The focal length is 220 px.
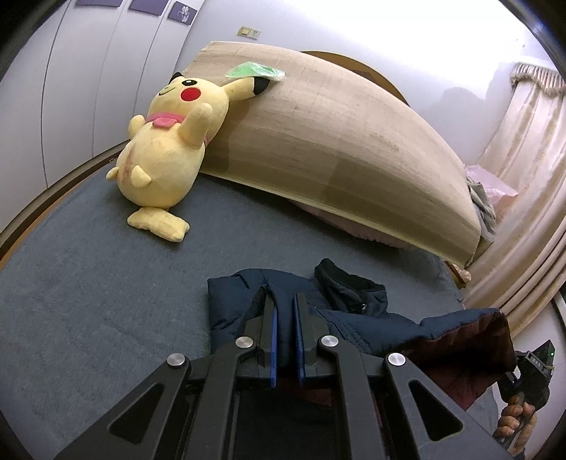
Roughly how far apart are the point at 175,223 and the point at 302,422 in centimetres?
36.2

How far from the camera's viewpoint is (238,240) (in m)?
0.426

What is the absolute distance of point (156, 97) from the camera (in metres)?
0.340

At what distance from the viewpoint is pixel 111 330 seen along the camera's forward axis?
0.641ft

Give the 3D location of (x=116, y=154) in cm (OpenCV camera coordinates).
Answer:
(-123.1, -58.5, 120.7)

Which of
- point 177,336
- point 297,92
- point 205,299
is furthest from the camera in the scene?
point 297,92

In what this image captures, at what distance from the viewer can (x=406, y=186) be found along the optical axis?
18.80 inches

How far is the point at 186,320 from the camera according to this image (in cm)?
26.2

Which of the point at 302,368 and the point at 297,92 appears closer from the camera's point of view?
the point at 302,368

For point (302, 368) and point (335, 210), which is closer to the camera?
point (302, 368)

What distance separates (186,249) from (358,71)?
1477mm

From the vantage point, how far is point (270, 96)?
1.398ft

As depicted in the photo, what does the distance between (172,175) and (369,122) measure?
1.518 ft

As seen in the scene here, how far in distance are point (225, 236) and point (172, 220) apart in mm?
113

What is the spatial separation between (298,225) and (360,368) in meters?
0.501

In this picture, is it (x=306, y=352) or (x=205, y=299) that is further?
(x=205, y=299)

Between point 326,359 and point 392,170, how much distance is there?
1.660ft

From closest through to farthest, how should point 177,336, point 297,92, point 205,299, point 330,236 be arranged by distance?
point 177,336, point 205,299, point 297,92, point 330,236

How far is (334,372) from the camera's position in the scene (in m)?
0.064

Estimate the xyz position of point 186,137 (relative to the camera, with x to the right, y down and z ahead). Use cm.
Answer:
(-16.9, -16.5, 33.5)

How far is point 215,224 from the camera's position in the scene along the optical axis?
430 millimetres

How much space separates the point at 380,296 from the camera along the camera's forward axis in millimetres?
409

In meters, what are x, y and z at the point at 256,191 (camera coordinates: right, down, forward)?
(-0.072, -0.107, 0.598)
